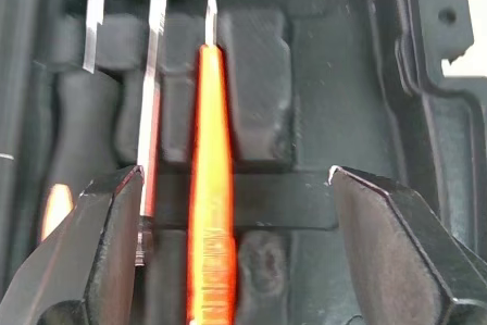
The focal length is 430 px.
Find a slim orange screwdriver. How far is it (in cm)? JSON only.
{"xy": [213, 257], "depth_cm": 11.4}
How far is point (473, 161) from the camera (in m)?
0.104
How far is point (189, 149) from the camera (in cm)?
13.1
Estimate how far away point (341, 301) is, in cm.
11.9
